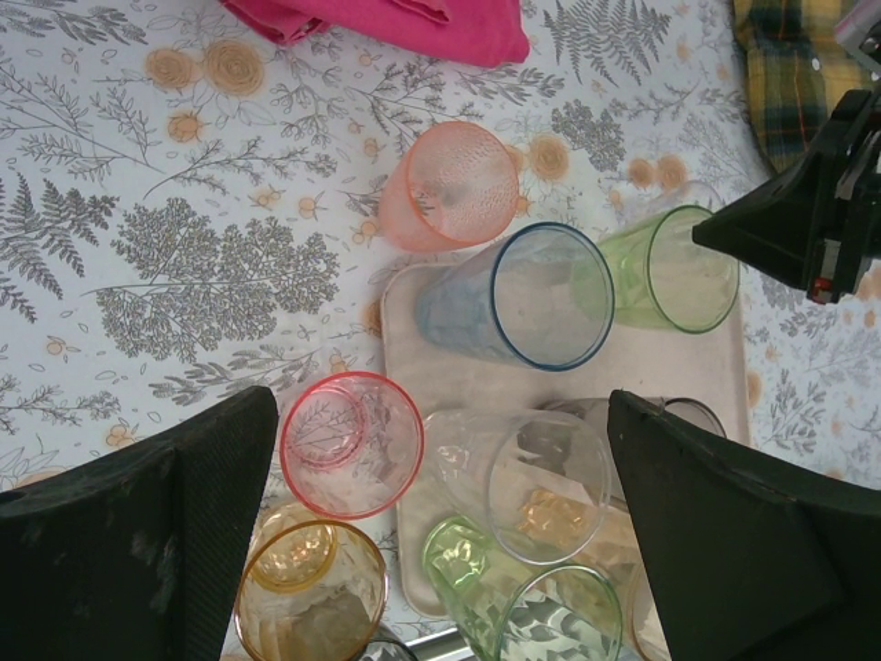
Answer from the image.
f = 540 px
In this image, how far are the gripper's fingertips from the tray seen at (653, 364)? 41 cm.
